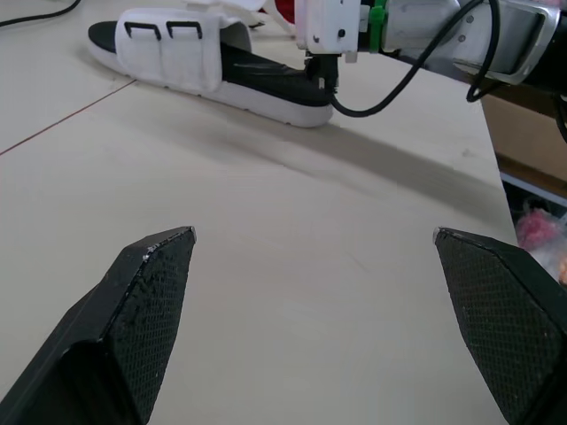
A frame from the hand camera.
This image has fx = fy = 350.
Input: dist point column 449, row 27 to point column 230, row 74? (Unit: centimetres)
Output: 19.7 centimetres
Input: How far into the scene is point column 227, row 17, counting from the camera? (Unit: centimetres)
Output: 33.5 centimetres
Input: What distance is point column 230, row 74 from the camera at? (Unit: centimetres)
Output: 34.1 centimetres
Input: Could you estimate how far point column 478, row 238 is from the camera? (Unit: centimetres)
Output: 8.5 centimetres
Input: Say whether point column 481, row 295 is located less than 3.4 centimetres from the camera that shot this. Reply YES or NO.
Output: NO
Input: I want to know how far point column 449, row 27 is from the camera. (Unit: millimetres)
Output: 273 millimetres
